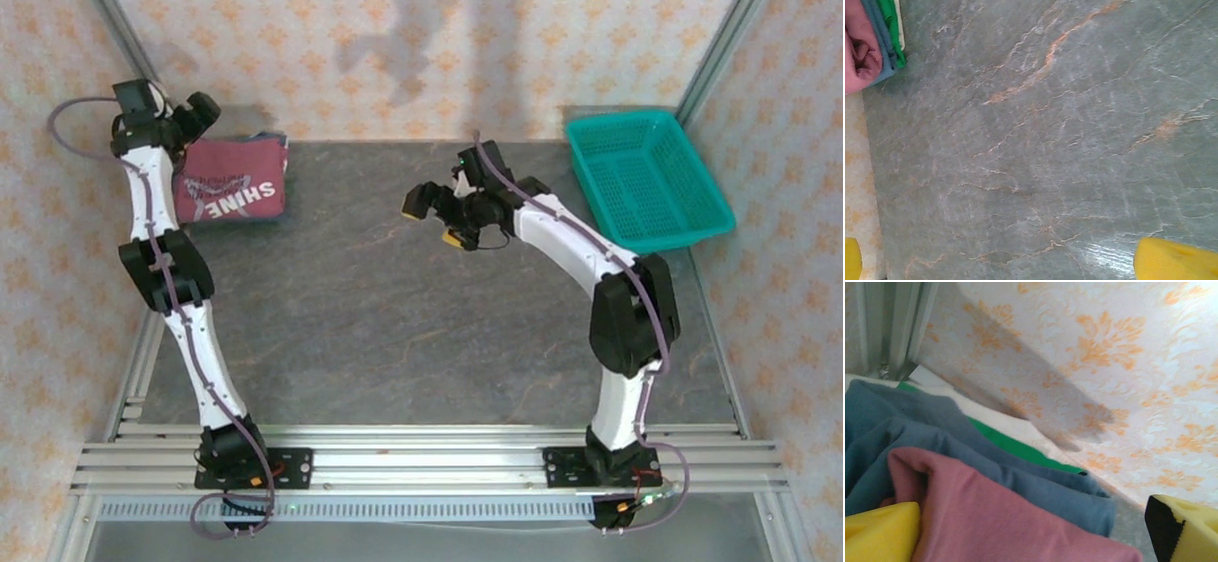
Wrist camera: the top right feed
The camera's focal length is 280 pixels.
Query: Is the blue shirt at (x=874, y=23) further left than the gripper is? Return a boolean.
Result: true
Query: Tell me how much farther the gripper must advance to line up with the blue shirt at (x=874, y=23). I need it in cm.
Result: approximately 33.2 cm
